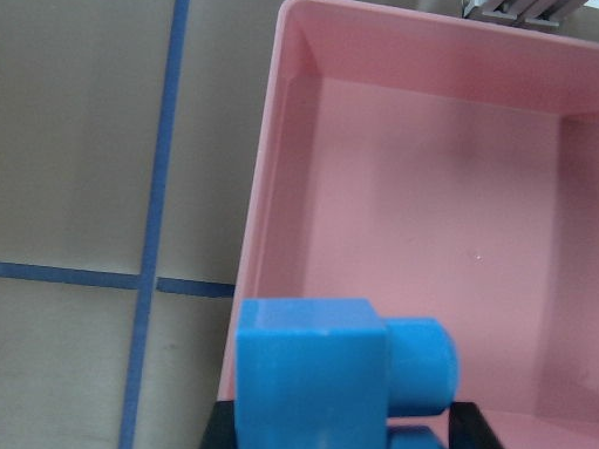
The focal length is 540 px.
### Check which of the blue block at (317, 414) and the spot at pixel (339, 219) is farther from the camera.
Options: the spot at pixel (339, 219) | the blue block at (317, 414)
the spot at pixel (339, 219)

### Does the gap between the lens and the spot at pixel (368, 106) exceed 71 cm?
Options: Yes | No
No

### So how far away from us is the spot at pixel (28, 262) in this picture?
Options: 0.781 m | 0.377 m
0.377 m

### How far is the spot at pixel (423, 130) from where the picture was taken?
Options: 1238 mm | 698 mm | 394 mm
394 mm

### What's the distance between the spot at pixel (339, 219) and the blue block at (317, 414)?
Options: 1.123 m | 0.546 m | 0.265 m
0.265 m

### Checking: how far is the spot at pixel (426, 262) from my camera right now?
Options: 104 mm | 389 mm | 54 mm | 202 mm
389 mm

